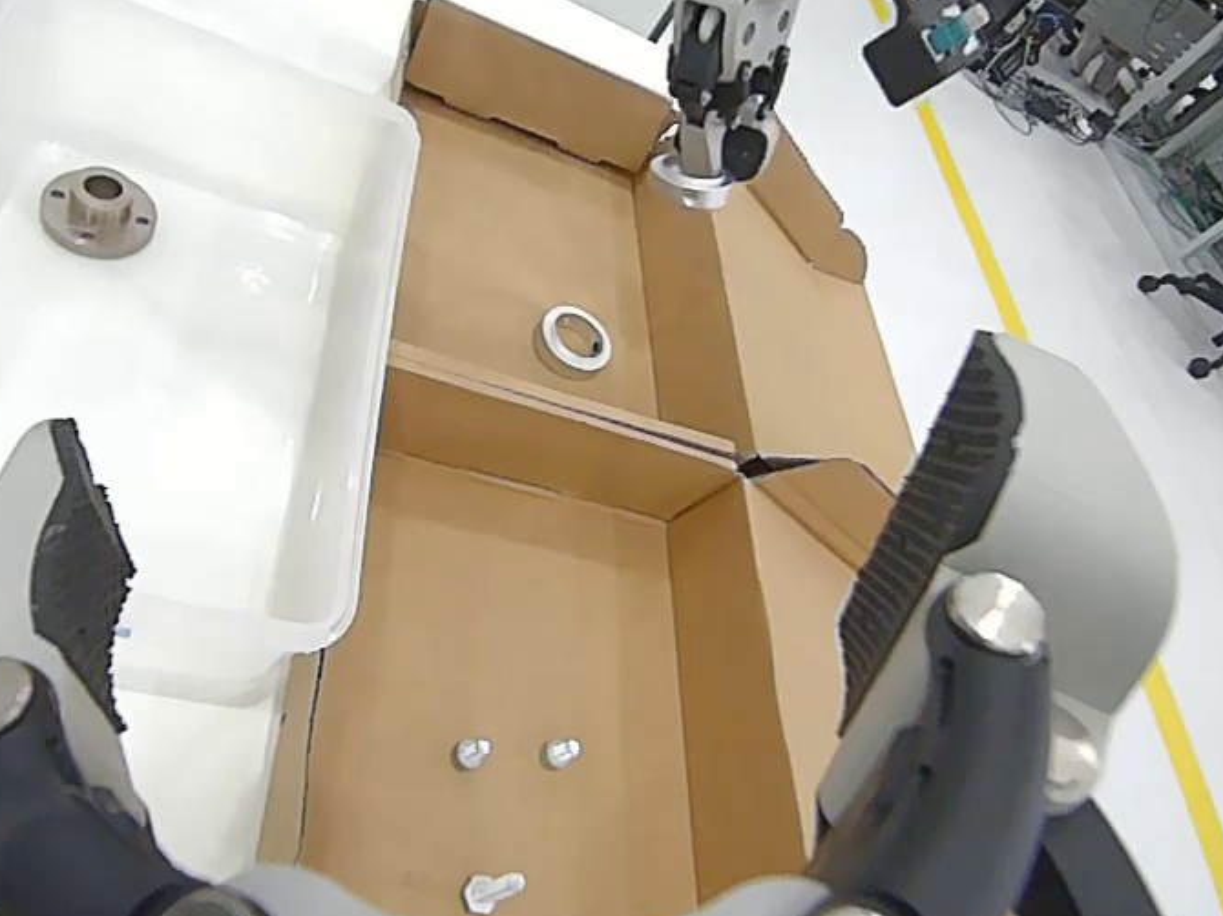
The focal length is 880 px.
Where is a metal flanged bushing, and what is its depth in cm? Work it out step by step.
Position in the image: (95, 212)
Endpoints: (92, 257), (103, 168)
Span in pixels = √((103 - 92)² + (257 - 168)²) = 90 px
True span ≈ 4.7 cm
Distance from the camera = focal length × true span / span in pixels = 880 × 4.7 / 90 = 46.0 cm
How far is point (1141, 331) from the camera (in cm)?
288.0
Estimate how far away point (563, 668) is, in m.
0.436
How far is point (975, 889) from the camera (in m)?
0.064
